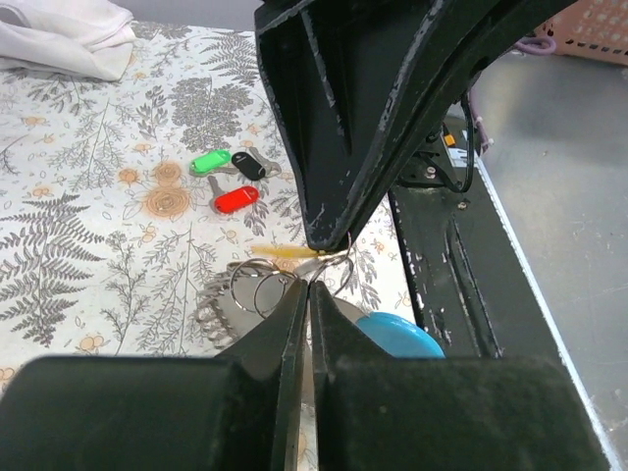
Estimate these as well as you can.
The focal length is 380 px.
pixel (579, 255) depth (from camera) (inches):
15.9
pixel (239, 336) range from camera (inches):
12.2
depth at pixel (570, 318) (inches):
14.0
